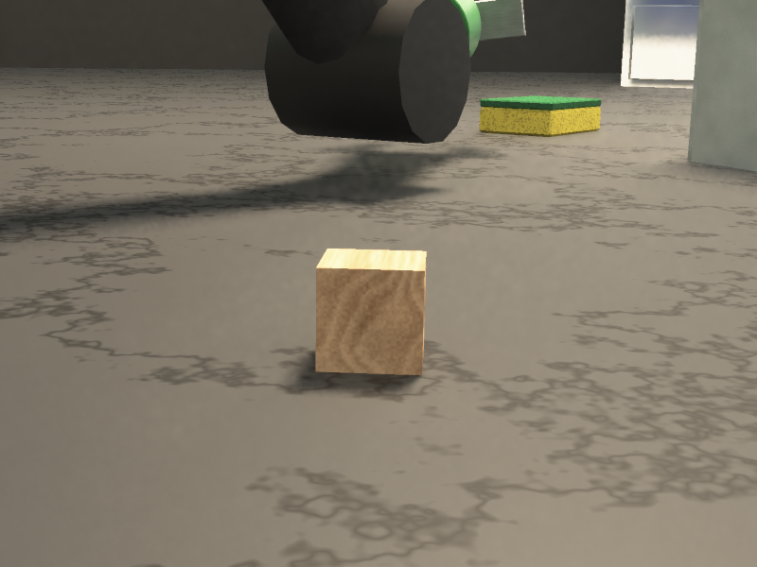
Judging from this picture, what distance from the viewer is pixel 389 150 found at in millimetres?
706

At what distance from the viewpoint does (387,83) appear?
0.474 m

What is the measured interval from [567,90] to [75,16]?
134.0 cm

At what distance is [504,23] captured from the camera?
67.5 centimetres

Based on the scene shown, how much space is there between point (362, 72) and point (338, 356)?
274 mm

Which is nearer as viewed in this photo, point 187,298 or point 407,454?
point 407,454

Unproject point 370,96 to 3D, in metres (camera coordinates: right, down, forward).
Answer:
(-0.003, -0.081, 0.481)

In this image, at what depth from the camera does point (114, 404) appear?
0.203 metres

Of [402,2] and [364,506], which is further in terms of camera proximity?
[402,2]

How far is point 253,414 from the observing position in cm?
20.0

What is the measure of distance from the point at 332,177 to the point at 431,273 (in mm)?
242

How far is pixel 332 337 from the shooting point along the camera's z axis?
8.83 inches

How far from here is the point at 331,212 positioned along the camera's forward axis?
1.451ft

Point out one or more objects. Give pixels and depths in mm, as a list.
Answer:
- block (370, 311): 223 mm

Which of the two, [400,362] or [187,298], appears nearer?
[400,362]

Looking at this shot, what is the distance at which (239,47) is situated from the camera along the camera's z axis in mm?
2777

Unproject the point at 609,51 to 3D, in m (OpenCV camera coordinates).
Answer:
(0.667, -0.670, 3.199)

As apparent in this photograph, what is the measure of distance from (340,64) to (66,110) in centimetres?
64.0
